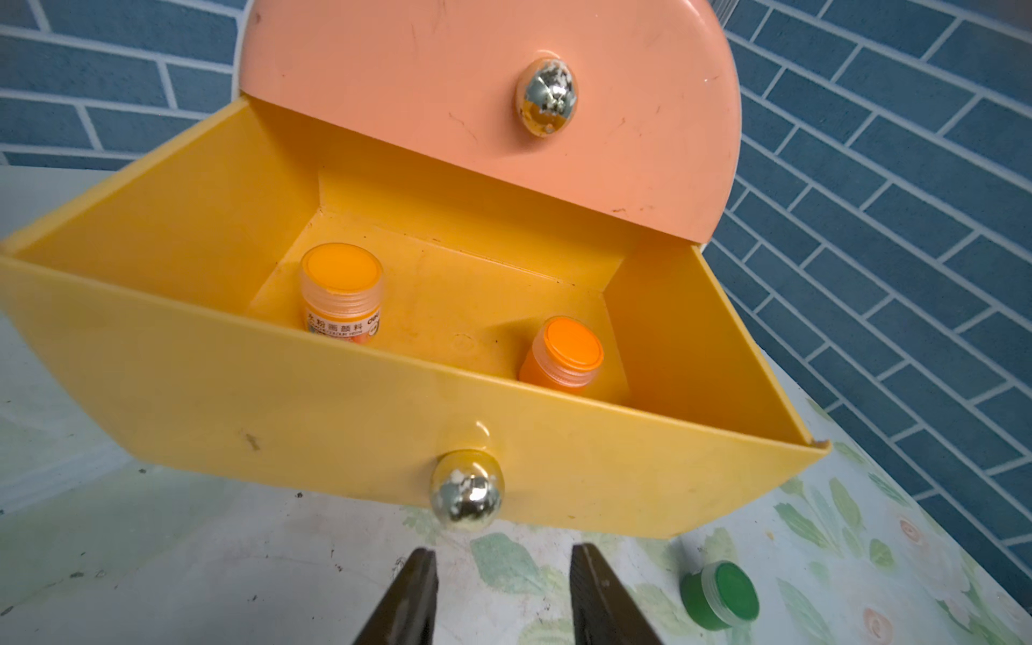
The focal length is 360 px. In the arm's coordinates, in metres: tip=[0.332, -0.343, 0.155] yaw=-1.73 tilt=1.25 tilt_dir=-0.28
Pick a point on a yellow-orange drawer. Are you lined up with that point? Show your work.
Yellow-orange drawer: at (274, 388)
Spot straight below the gripper: (413, 634)
Offset right in the image ≈ -0.065 m
Offset up in the image ≈ 0.026 m
Image right, in the arm's axes = (cos(yaw), sin(yaw)) = (cos(-1.73), sin(-1.73)) = (-0.159, -0.987)
Image up, in the arm's axes = (-sin(yaw), cos(yaw)) = (0.987, -0.159)
Move = offset right × image right + offset up × image up = -0.065 × (-0.159, -0.987) + 0.026 × (0.987, -0.159) = (0.036, 0.060) m
Goal = tip + move = (0.332, -0.343) + (0.036, 0.060) = (0.368, -0.283) m
Distance to move = √(0.036² + 0.060²) = 0.070 m
Lined up (within 0.02 m)? 0.070 ≥ 0.02, so no
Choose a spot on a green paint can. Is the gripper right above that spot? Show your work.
Green paint can: at (718, 592)
Spot straight below the gripper: (413, 634)
Offset right in the image ≈ 0.185 m
Offset up in the image ≈ 0.023 m
Image right, in the arm's axes = (cos(yaw), sin(yaw)) = (cos(-1.73), sin(-1.73)) = (-0.159, -0.987)
Image up, in the arm's axes = (-sin(yaw), cos(yaw)) = (0.987, -0.159)
Move = offset right × image right + offset up × image up = 0.185 × (-0.159, -0.987) + 0.023 × (0.987, -0.159) = (-0.007, -0.186) m
Goal = tip + move = (0.332, -0.343) + (-0.007, -0.186) = (0.325, -0.529) m
Distance to move = √((-0.007)² + (-0.186)²) = 0.186 m
Lined up (within 0.02 m)? 0.186 ≥ 0.02, so no
